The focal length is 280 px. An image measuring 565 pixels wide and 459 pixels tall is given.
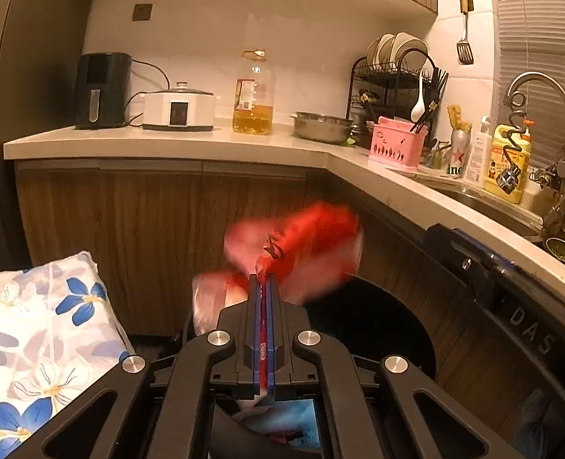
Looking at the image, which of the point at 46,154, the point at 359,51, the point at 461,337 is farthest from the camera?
the point at 359,51

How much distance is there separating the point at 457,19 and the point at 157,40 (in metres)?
1.302

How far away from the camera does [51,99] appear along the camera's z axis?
0.682 metres

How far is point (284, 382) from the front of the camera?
0.069 metres

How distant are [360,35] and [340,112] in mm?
448

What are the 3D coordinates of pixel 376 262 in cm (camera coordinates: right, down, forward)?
(19.9, 7.0, 56.1)

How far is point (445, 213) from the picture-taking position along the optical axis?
0.349 metres

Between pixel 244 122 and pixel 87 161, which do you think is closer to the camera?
pixel 87 161

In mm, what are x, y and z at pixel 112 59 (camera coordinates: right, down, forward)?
(-628, -634, 750)

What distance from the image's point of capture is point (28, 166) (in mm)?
532

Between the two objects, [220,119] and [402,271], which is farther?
[220,119]

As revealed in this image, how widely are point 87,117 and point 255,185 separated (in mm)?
667

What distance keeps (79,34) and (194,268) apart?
1130 millimetres

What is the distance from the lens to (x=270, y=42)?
41.53 inches

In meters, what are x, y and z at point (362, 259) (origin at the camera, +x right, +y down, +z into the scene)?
(0.183, 0.069, 0.616)

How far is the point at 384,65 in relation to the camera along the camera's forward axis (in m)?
0.946

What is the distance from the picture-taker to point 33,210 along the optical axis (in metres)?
0.587

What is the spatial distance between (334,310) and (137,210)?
0.603 meters

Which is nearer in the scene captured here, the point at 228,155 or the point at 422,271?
the point at 422,271

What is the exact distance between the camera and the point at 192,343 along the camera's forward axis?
0.250ft

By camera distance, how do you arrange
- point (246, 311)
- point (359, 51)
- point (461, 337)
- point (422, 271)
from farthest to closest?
point (359, 51)
point (422, 271)
point (461, 337)
point (246, 311)

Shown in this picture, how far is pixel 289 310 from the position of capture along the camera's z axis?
100 mm

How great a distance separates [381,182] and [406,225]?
0.097 m
